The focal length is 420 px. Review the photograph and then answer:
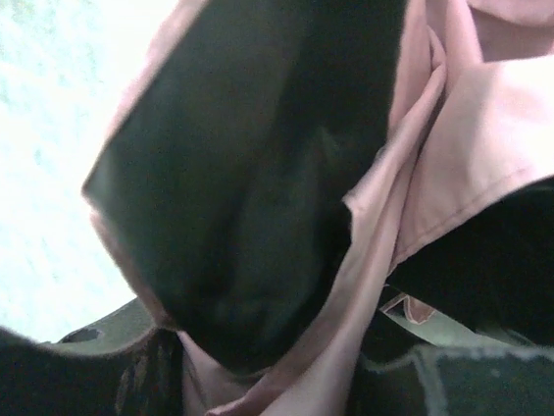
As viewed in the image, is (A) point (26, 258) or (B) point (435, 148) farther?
(A) point (26, 258)

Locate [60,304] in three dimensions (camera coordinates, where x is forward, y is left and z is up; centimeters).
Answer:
(31.5, 16.1, -7.2)

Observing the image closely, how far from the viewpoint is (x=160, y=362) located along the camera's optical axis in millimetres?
79

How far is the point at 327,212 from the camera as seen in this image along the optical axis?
91mm

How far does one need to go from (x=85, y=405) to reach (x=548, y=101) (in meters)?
0.104

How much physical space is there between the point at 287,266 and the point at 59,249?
24.4 centimetres

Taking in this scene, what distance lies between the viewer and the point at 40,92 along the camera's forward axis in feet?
0.749

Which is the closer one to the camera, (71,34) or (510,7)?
(510,7)

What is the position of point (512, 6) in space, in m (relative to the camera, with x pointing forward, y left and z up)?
(0.100, -0.056, 0.048)

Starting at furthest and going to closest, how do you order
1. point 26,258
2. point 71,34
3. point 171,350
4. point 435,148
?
1. point 26,258
2. point 71,34
3. point 435,148
4. point 171,350

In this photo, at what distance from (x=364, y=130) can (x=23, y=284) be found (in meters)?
0.347

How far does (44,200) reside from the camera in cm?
27.0

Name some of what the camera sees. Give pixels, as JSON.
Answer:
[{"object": "umbrella", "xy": [417, 165]}]

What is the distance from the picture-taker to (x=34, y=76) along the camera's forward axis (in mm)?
226

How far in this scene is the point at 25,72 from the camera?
0.754 feet

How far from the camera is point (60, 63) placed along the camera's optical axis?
208mm

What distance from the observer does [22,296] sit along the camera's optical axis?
359 millimetres

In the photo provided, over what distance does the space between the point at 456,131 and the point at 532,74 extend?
0.020 m
